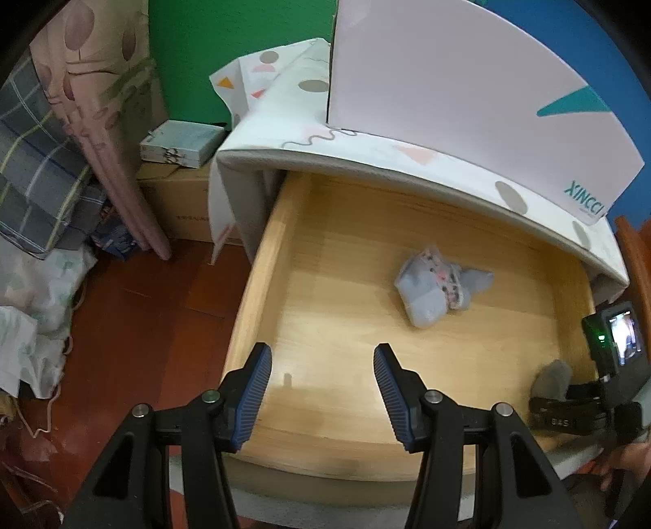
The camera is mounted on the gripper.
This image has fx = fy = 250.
1. Quick check: how far is the cardboard box at <179, 195> from pixel <523, 334> in centimetres?
approximately 66.8 cm
2. Estimate the distance from the camera to pixel <322, 316>. [centimetres]
approximately 23.7 cm
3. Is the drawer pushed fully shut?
No
4. Measure the straight-line distance from the white board at <448, 81> to the wooden drawer at <261, 277>. [centimetres]
approximately 17.9 cm
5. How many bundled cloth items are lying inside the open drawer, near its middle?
Just one
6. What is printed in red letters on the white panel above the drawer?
XINCCI, but the letters are teal, not red
7. Range to the white board at <448, 81> in centimetres?
approximately 9.8 cm
